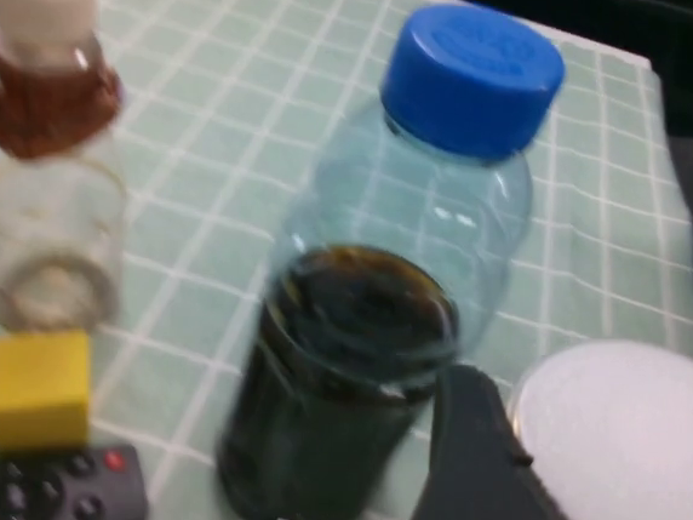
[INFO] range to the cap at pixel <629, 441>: 11 centimetres
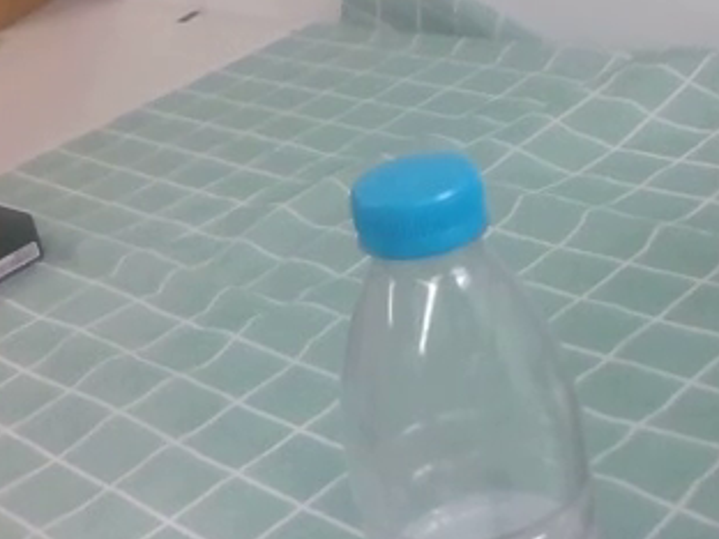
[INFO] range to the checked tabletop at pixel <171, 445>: 71 centimetres
